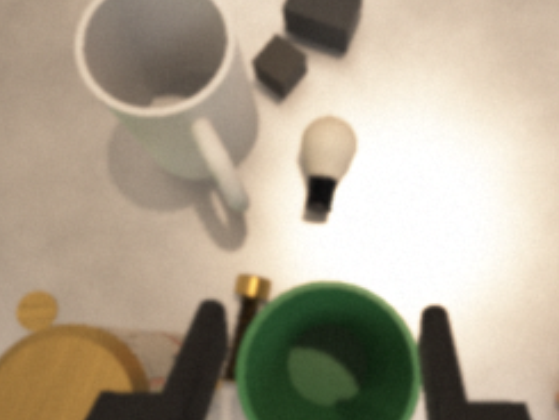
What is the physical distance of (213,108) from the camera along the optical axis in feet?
0.844

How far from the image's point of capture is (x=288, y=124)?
1.111 feet

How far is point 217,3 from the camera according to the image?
9.98 inches

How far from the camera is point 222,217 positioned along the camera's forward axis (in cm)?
32.9

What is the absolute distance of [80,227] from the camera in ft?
1.095

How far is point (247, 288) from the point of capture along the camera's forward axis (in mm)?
301

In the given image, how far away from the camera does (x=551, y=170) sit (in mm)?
321

